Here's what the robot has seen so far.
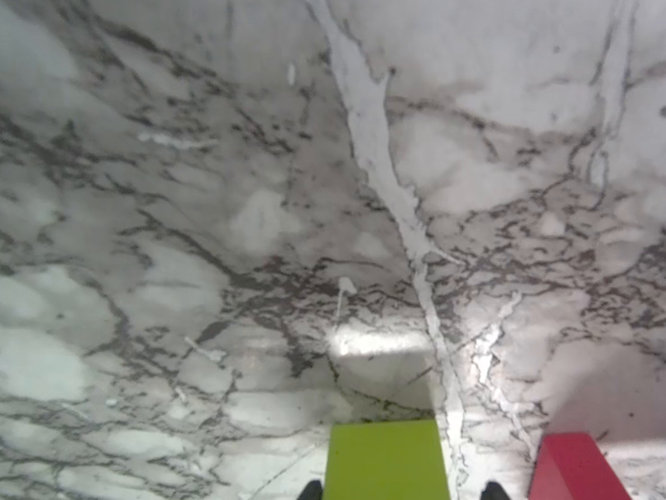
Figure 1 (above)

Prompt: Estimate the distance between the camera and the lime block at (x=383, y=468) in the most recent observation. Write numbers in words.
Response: Nine centimetres.

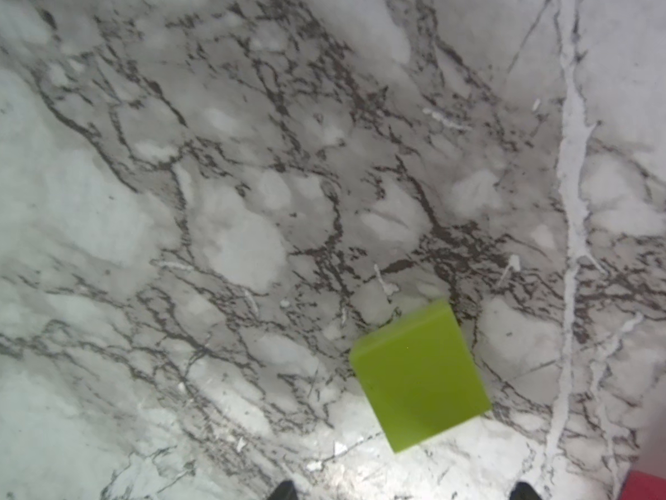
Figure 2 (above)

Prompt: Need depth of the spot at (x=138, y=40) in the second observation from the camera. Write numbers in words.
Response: Twelve centimetres.

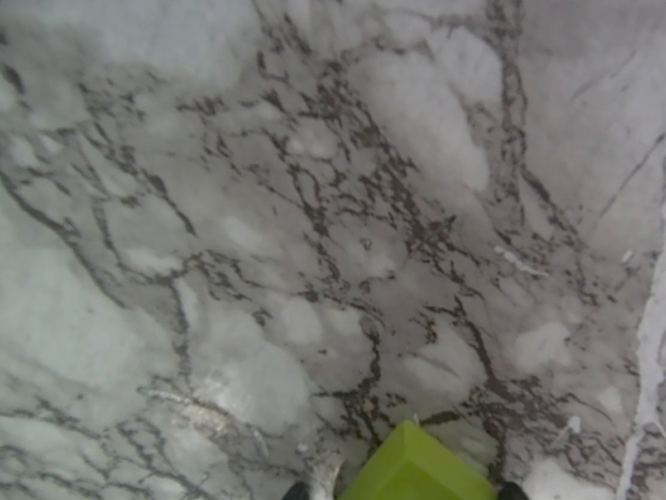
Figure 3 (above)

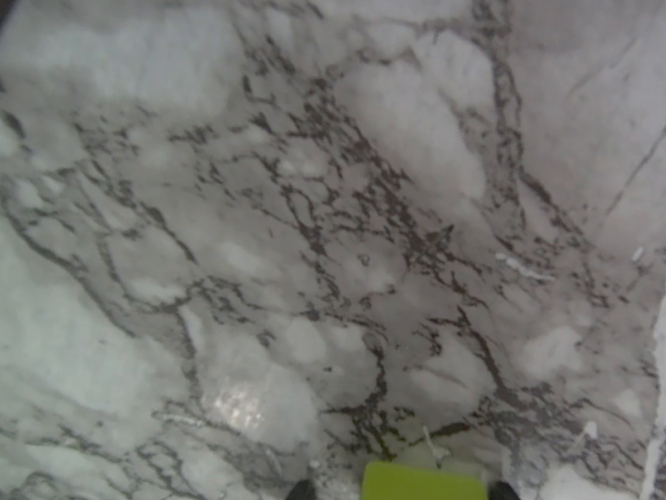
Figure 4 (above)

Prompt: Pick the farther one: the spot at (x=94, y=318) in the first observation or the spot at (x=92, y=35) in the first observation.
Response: The spot at (x=94, y=318) in the first observation.

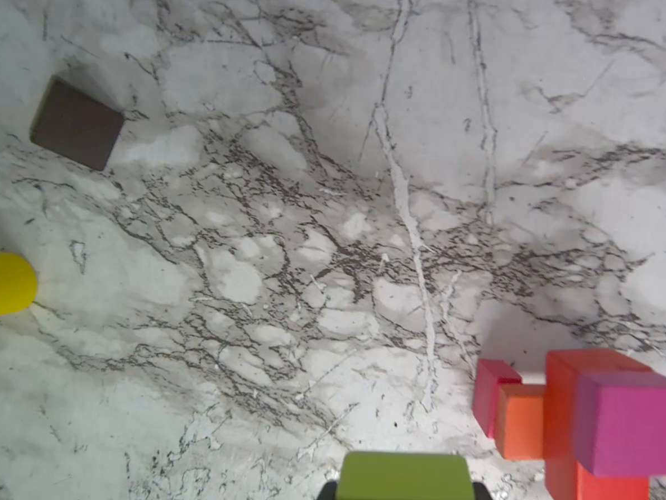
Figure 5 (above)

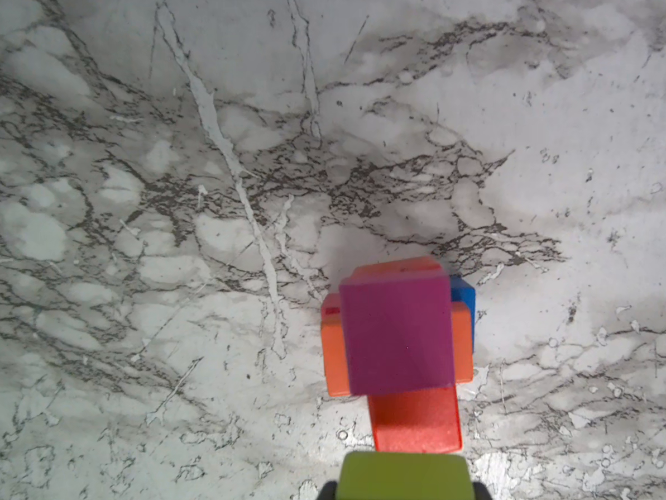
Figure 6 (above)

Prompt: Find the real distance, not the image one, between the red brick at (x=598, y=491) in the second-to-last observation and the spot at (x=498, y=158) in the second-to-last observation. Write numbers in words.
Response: Fifteen centimetres.

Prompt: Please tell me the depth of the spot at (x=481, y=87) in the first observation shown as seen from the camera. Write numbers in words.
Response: Seven centimetres.

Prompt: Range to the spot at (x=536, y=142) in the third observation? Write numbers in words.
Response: Eight centimetres.

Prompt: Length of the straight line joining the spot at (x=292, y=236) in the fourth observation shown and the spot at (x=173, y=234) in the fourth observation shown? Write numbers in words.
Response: Three centimetres.

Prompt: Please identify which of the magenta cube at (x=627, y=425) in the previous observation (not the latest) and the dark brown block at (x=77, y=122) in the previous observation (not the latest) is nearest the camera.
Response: The magenta cube.

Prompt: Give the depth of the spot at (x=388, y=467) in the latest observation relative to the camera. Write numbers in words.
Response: Eight centimetres.

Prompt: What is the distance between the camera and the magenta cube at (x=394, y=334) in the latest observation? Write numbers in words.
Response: Ten centimetres.

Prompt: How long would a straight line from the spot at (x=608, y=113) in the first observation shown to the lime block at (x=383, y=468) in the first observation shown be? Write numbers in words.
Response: Nine centimetres.

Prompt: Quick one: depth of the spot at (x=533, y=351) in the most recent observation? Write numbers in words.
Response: Eighteen centimetres.

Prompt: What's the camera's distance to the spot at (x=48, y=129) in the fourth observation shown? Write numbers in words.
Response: Nine centimetres.

